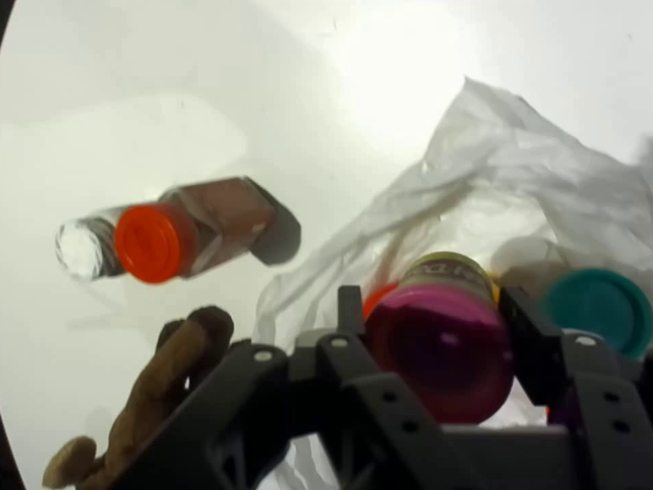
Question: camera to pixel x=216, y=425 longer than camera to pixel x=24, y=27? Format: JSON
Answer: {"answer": false}

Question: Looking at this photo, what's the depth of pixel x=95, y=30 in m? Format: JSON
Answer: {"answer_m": 0.382}

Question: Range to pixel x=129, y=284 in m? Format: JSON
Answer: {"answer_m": 0.429}

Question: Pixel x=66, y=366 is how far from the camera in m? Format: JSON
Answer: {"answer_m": 0.484}

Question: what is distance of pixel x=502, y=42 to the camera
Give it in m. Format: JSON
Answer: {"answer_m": 0.281}

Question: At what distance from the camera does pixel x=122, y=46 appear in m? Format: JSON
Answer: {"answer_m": 0.377}

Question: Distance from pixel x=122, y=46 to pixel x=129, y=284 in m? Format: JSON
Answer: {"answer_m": 0.189}

